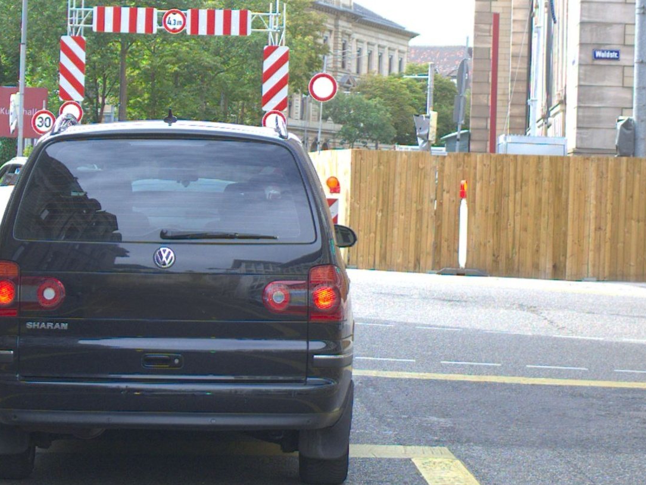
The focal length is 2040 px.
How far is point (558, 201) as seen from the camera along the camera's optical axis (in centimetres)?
3326

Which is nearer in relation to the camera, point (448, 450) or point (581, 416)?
point (448, 450)

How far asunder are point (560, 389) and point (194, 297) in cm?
670

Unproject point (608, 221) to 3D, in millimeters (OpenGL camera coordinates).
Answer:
(4592, 340, -33146)

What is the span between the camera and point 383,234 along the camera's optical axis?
34.3 metres

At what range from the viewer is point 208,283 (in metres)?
8.62

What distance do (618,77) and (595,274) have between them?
20.6 ft

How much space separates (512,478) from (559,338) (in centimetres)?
1026

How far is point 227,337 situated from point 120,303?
48 cm

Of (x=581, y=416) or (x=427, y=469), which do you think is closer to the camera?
(x=427, y=469)

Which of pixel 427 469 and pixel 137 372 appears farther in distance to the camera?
pixel 427 469

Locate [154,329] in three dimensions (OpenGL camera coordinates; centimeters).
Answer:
(-73, -38, -883)

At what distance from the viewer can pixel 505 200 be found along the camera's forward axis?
1316 inches

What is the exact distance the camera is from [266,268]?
8.84 metres

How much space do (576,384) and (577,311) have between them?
9518mm

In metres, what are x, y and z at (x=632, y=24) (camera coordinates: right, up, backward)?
(5.74, 4.02, -38.18)

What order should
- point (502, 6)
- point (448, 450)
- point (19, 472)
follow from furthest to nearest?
point (502, 6) → point (448, 450) → point (19, 472)

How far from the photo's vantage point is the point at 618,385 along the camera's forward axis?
15.6 metres

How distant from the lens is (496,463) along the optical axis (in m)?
10.8

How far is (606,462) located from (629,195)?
22.3 metres

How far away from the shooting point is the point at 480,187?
1314 inches

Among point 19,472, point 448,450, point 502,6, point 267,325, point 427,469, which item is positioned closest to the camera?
point 267,325

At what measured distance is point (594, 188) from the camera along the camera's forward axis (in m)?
33.2
